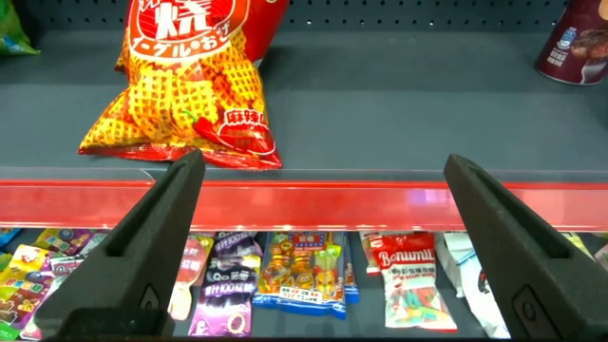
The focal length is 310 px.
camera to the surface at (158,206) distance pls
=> about 94 millimetres
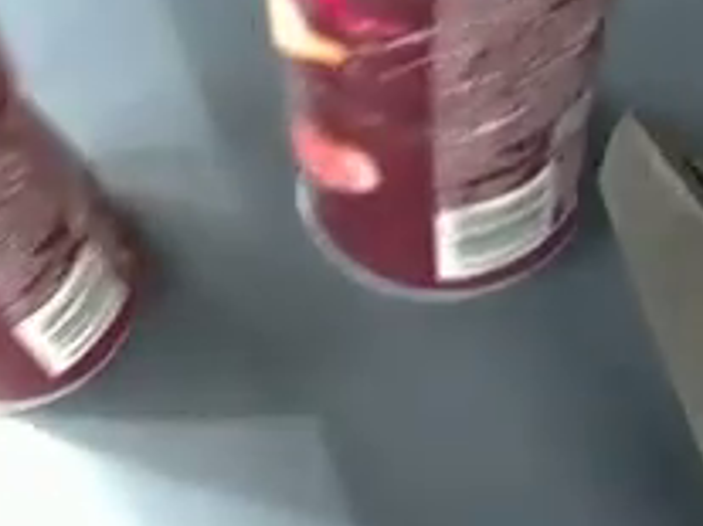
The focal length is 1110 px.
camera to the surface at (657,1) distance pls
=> about 295 millimetres
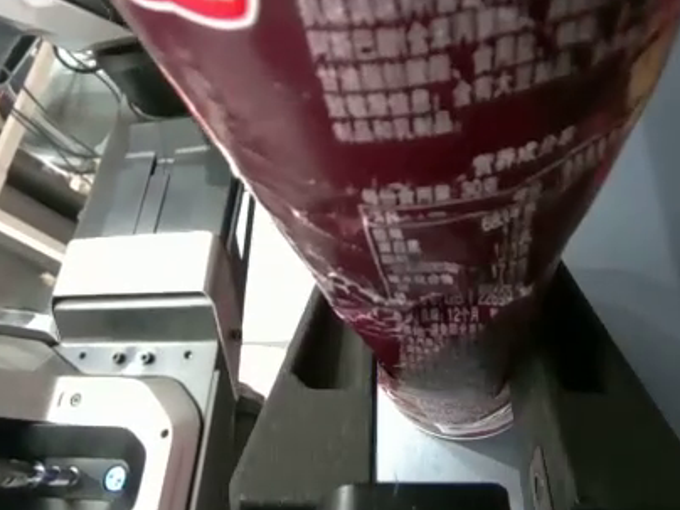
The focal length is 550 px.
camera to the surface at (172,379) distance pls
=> about 424 millimetres
